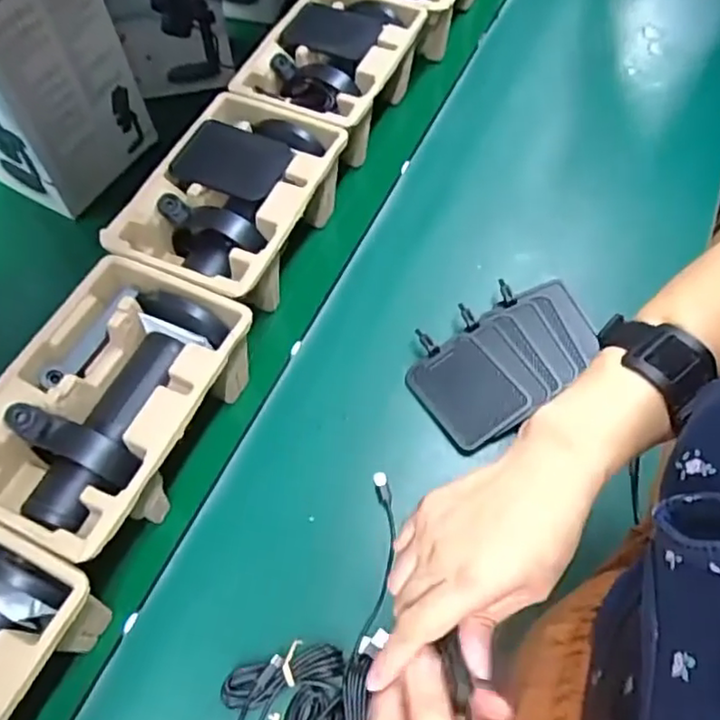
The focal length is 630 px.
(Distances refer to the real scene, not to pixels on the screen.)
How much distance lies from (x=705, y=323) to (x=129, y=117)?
649 mm

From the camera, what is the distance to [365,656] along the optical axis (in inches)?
17.72

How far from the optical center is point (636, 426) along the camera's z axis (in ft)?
1.046

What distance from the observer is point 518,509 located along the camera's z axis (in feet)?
1.036

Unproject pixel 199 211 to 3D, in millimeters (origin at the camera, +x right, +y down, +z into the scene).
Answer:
(-154, -142, 600)

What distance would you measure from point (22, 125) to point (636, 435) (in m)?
0.614

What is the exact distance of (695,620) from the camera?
189 millimetres

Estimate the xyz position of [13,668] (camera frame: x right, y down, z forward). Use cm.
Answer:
(-21.3, 18.9, 38.4)

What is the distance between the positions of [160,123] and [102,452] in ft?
1.789

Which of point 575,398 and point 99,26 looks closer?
point 575,398

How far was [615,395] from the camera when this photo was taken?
0.328 metres

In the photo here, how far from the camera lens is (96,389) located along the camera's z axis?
0.523 metres

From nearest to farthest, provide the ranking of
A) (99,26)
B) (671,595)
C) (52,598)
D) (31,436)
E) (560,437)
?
(671,595) → (560,437) → (52,598) → (31,436) → (99,26)

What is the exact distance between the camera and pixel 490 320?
2.024ft

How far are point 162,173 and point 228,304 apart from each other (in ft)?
0.567

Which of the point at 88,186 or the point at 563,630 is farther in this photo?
the point at 88,186

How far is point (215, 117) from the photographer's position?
0.659 metres

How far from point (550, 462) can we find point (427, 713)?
134mm

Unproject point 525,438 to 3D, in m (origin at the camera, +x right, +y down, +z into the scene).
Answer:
(0.089, 0.042, 0.338)

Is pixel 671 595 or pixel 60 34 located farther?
pixel 60 34

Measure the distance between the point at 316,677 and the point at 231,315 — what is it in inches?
11.39

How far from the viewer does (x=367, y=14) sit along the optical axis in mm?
744

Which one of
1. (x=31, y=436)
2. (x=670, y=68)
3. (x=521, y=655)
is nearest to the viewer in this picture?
(x=521, y=655)
